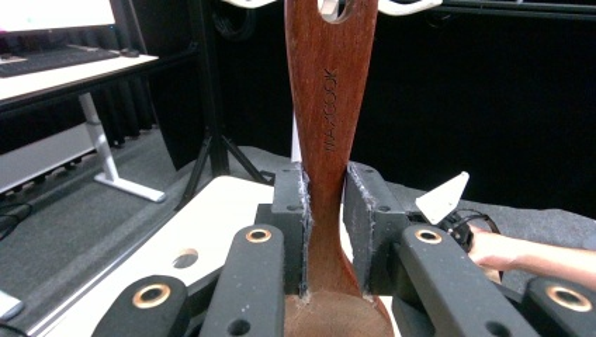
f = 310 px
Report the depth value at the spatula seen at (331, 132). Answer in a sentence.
The camera depth at the spatula seen at (331, 132) is 96mm.
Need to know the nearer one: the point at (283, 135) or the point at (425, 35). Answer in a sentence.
Between the point at (283, 135) and the point at (425, 35), the one more in the foreground is the point at (425, 35).
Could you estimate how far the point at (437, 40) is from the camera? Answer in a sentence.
The distance between the camera and the point at (437, 40) comes out to 1106mm.
